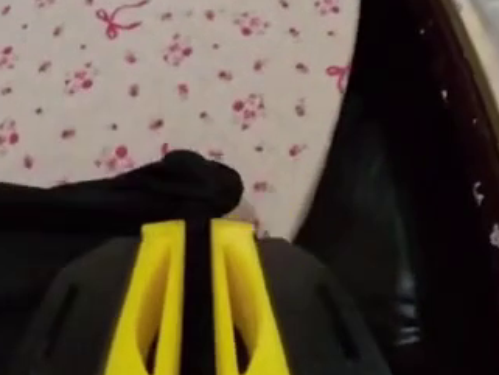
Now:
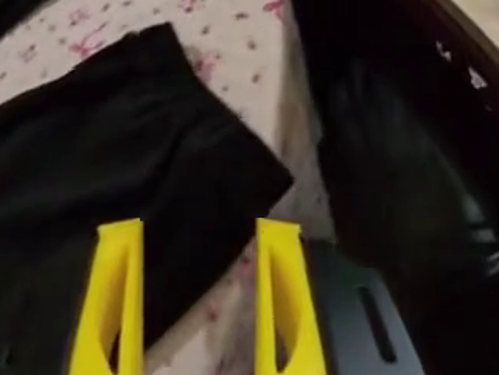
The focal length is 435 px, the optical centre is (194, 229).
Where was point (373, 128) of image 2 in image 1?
[345, 168]
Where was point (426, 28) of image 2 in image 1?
[471, 162]
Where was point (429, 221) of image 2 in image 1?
[363, 276]
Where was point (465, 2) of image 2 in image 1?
out of view
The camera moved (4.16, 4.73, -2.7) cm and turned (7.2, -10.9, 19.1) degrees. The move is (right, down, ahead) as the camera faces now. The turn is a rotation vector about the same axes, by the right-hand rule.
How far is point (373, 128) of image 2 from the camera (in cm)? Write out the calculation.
Same point in image 1: (345, 168)
Lens distortion: too large to triangulate
Depth ≈ 62.2 cm
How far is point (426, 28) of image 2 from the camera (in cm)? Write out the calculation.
Same point in image 1: (471, 162)
Lens distortion: too large to triangulate
Depth ≈ 21.3 cm
